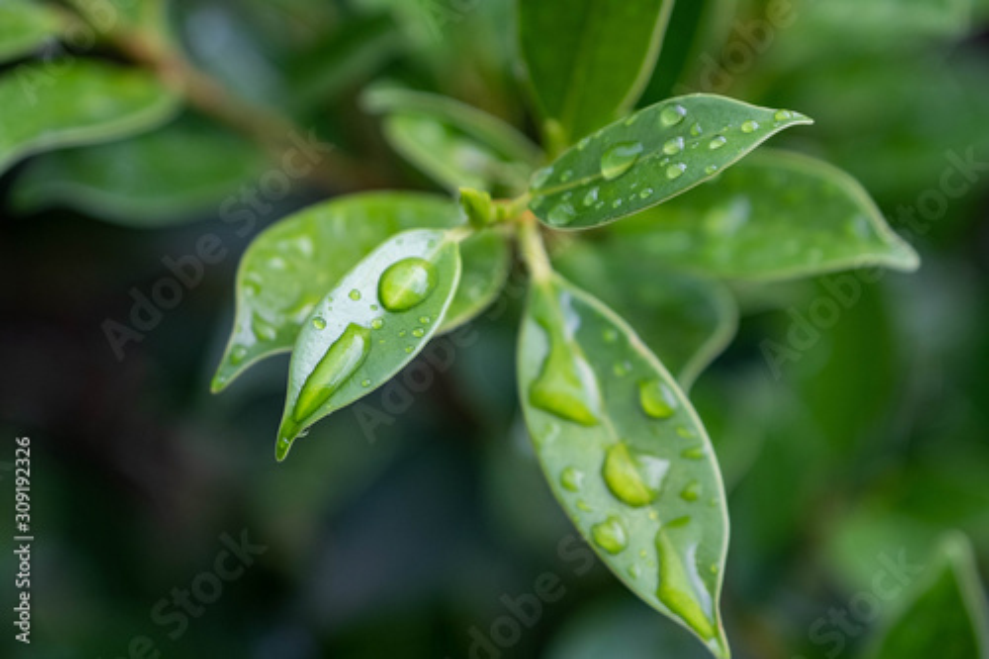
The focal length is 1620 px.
Quick one: depth of the green leaf at [768, 222]?
205 mm.
Need depth of the small water bead at [333, 371] from the camera.
156 mm.
Tell me: the young leaf at [626, 454] or pixel [117, 151], which is nearer the camera?
The young leaf at [626, 454].
Checking: how far is the young leaf at [626, 454] from the green leaf at [768, 222]?
45 mm.
